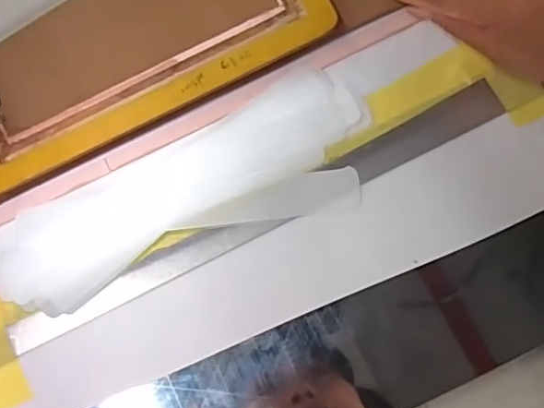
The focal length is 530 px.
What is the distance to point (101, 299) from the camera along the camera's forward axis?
29.7cm

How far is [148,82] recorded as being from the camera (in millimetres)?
310

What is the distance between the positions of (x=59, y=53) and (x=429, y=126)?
227 millimetres

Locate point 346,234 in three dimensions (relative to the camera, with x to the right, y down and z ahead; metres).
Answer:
(0.040, 0.018, 0.306)

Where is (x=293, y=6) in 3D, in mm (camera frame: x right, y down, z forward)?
(11, -116, 319)

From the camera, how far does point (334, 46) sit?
0.329m

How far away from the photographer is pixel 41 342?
0.292m

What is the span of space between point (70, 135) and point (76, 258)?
7.2 cm

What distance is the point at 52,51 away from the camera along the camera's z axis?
31.6 centimetres

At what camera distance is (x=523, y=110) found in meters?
0.322

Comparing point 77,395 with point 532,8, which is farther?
point 77,395

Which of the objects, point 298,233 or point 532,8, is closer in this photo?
point 532,8

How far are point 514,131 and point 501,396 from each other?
14.7 centimetres

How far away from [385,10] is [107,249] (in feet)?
0.718

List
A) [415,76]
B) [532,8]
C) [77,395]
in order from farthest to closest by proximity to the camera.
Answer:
[415,76] → [77,395] → [532,8]

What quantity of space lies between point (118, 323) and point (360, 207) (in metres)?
0.154

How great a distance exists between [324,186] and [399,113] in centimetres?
6.2

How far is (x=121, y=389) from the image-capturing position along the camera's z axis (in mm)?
295

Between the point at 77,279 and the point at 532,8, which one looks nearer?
the point at 532,8

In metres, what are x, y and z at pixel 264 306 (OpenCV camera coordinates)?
(-0.006, 0.058, 0.303)

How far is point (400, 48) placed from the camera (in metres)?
0.328

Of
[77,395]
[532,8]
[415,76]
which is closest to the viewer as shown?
[532,8]

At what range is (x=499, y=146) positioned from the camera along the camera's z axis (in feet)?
1.036
